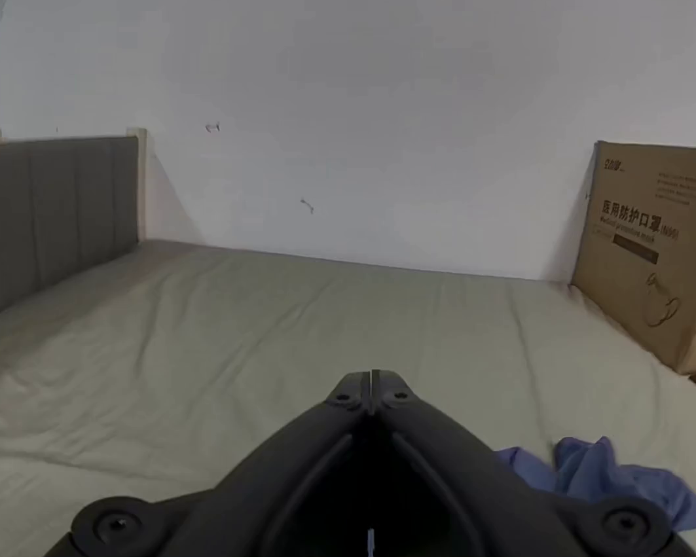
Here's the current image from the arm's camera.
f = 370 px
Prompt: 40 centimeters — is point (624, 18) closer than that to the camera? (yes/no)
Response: No

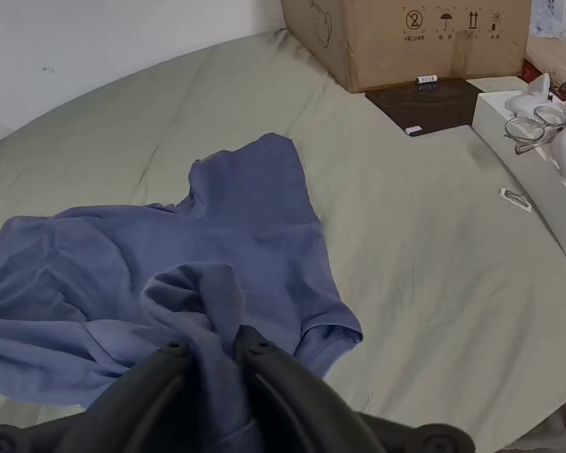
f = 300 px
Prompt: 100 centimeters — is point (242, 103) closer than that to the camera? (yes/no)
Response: Yes

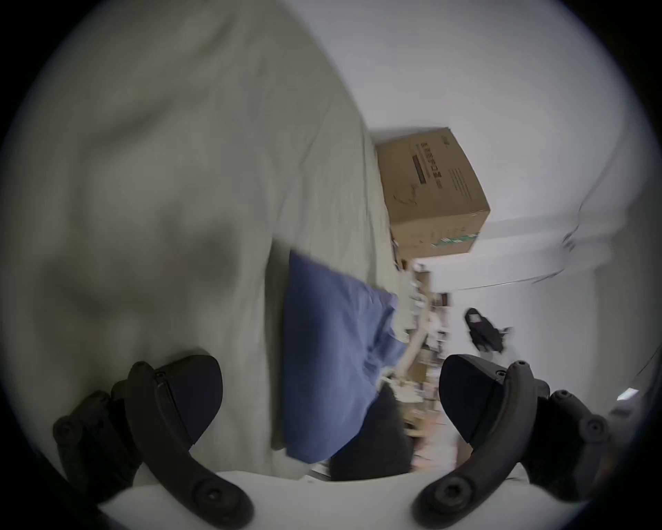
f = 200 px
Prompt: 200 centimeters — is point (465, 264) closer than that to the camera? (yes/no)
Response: No

